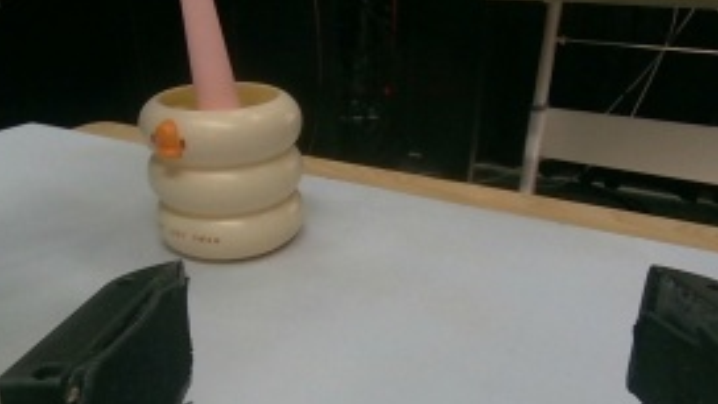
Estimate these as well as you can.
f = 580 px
If air were blown at the cream holder at <228, 162> from the outside inward toward the photo's middle, which way would the cream holder at <228, 162> be pushed, left or right?
A: right
B: left
A
To look directly at the cream holder at <228, 162>, should a person sharing the camera's viewpoint turn right or left?
A: left
B: right
A
